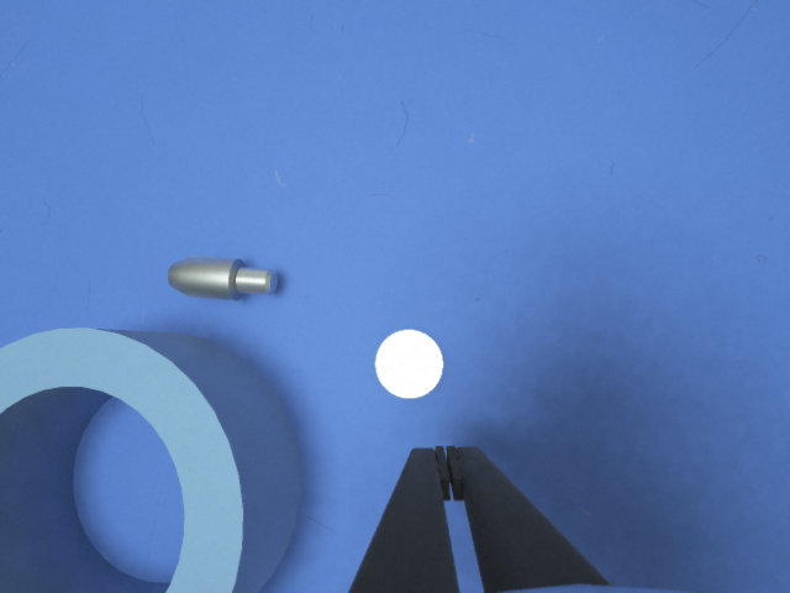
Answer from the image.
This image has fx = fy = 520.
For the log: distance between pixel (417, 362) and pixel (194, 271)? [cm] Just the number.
9
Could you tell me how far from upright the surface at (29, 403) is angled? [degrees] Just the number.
1
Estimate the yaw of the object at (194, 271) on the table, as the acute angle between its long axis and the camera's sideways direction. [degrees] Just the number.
5
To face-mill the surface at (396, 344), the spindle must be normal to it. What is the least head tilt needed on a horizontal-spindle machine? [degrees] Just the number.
90
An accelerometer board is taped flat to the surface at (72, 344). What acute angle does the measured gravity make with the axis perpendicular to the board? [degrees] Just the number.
0
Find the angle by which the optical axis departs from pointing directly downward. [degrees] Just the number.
11
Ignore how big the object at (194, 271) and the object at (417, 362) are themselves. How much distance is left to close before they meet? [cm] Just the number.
4
